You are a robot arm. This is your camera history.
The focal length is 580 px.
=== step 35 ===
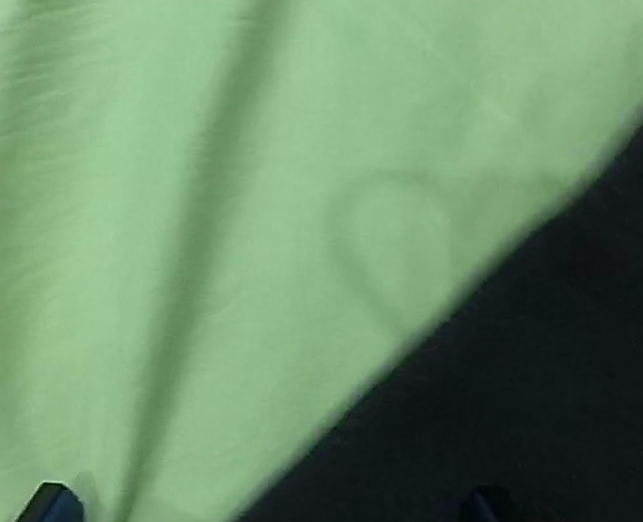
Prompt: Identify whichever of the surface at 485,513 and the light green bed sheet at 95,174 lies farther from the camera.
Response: light green bed sheet at 95,174

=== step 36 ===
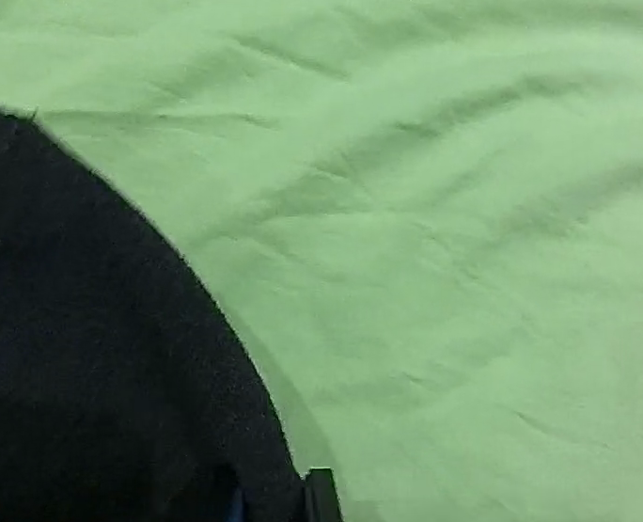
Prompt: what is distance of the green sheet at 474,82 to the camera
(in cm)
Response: 20.0

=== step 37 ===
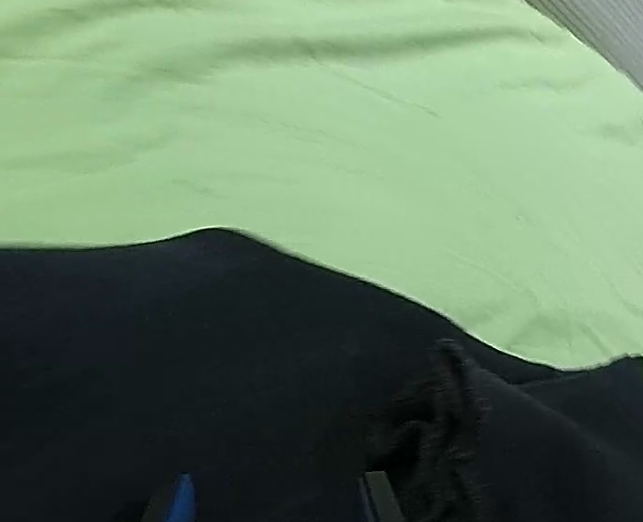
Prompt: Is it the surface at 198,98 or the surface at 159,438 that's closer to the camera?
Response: surface at 159,438

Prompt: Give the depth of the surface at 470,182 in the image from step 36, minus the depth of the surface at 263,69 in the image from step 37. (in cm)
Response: -7.0

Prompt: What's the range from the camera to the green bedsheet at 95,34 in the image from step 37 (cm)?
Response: 21.2

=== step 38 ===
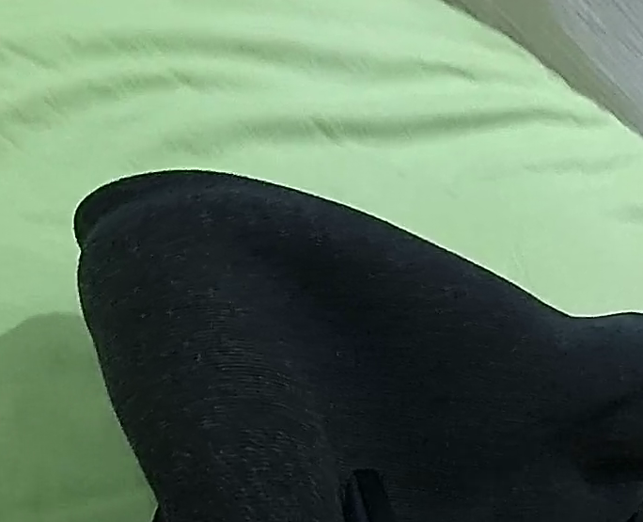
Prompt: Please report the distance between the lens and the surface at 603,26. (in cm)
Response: 63.4

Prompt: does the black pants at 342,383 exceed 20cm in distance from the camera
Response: no

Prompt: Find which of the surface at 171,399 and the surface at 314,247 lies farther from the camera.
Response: surface at 314,247

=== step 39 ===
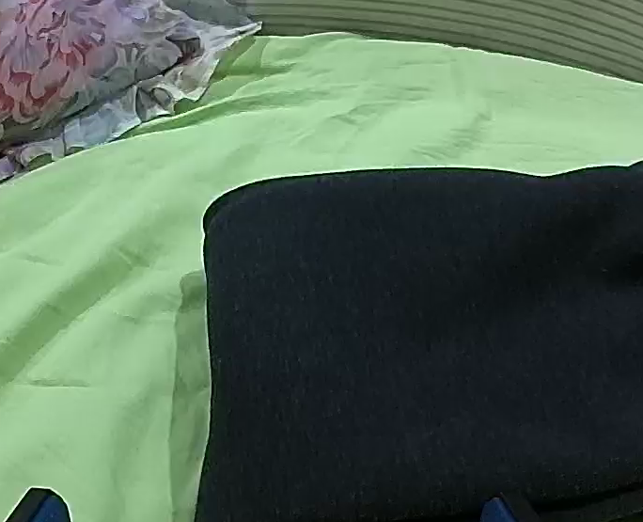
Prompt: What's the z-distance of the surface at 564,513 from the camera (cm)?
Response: 14.9

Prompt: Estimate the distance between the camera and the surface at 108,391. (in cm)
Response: 21.7

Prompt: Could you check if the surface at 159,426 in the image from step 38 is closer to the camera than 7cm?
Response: no

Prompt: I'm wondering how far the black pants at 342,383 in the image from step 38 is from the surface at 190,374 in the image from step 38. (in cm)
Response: 3.3

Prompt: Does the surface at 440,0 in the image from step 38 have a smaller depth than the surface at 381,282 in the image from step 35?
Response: no

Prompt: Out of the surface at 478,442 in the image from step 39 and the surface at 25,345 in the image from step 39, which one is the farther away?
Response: surface at 25,345 in the image from step 39

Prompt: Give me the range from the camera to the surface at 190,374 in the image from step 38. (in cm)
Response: 10.0

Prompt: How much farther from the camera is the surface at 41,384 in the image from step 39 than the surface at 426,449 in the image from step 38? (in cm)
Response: 9.9

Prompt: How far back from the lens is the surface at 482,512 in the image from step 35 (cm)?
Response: 9.6

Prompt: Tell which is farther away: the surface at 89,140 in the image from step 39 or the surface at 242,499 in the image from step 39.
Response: surface at 89,140 in the image from step 39

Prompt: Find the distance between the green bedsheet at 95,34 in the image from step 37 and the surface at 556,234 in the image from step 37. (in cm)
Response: 27.6

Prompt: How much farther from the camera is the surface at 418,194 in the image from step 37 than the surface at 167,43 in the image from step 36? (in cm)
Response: 10.5

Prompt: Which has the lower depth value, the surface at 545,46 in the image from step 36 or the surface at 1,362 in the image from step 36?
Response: surface at 1,362 in the image from step 36

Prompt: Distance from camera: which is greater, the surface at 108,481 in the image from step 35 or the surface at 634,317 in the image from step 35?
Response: surface at 634,317 in the image from step 35

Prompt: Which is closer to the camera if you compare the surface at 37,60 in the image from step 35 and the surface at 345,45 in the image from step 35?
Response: surface at 37,60 in the image from step 35

